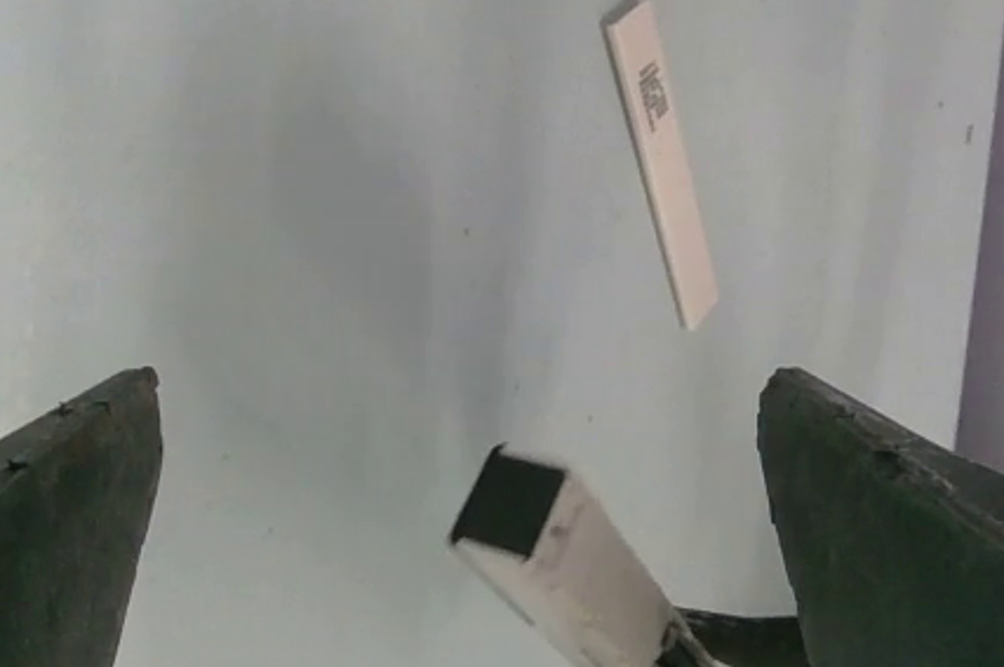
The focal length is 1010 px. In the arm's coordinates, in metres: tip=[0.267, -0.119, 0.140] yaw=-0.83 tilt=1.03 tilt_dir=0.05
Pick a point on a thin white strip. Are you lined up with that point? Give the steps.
Thin white strip: at (661, 158)
Where the gripper would land if it went straight down: (51, 288)
Offset right in the image ~ 0.267 m
Offset up in the image ~ 0.023 m
Image right, in the arm's axes = (cos(yaw), sin(yaw)) = (cos(-0.83), sin(-0.83)) = (0.675, -0.738)
Image up, in the arm's axes = (-sin(yaw), cos(yaw)) = (0.738, 0.675)
Move = offset right * image right + offset up * image up = 0.267 * (0.675, -0.738) + 0.023 * (0.738, 0.675) = (0.197, -0.182) m
Target = tip + move = (0.267, -0.119) + (0.197, -0.182) = (0.464, -0.301) m
Length of the move = sqrt(0.197**2 + (-0.182)**2) = 0.268 m
Lined up (within 0.02 m)? 0.268 >= 0.02, so no
